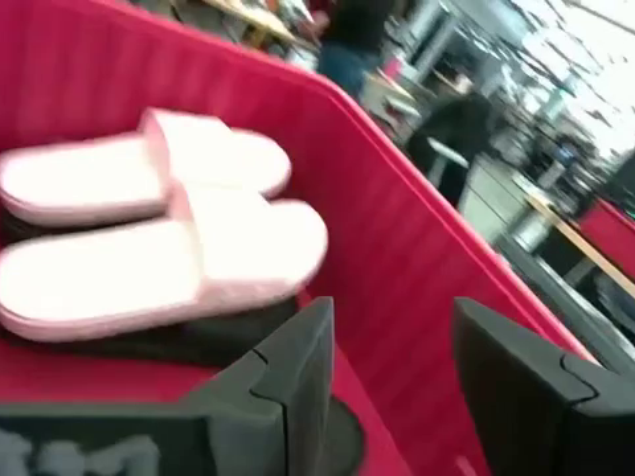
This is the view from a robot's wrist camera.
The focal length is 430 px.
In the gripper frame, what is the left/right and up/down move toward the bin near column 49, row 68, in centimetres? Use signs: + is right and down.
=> -27.6, -6.7
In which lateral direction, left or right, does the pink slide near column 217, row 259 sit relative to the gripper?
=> left
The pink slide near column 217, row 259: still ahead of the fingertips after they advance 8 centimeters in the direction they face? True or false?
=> true
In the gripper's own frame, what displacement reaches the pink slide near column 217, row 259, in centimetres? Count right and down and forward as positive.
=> -11.2, 7.3, 20.4
